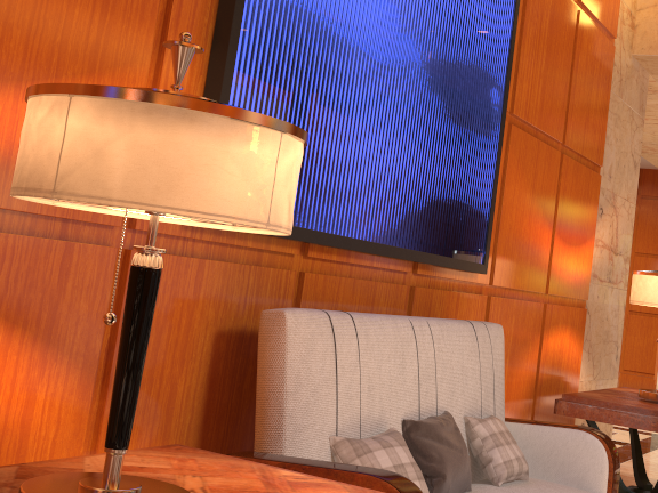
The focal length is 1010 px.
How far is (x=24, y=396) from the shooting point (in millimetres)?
2304

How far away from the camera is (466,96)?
402 cm

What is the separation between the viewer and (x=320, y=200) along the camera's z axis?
3.15 m

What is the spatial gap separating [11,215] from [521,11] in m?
2.99

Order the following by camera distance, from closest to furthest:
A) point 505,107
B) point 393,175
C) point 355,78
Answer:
point 355,78 → point 393,175 → point 505,107

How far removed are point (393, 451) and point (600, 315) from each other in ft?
12.4

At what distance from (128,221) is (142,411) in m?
0.48

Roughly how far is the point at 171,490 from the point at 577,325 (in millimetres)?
4367

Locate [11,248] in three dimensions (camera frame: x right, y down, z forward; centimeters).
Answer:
(-66, 0, 222)

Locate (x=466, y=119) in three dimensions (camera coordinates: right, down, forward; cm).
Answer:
(55, -51, 403)

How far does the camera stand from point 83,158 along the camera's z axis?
1498mm

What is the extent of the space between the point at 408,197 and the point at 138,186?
225cm

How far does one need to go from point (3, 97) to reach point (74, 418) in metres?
0.76

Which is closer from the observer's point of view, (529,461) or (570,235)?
(529,461)

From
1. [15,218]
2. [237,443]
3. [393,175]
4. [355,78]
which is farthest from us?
[393,175]

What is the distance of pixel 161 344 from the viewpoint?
2.67 m

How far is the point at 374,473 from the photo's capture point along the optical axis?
8.07 feet

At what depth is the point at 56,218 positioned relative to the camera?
2.34 meters

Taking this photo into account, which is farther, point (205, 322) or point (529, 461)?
point (529, 461)

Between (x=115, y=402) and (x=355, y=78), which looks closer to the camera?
(x=115, y=402)

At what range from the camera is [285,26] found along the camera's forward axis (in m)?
2.88

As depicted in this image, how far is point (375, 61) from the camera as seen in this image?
335cm

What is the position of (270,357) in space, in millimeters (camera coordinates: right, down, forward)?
(-151, 290, 2730)
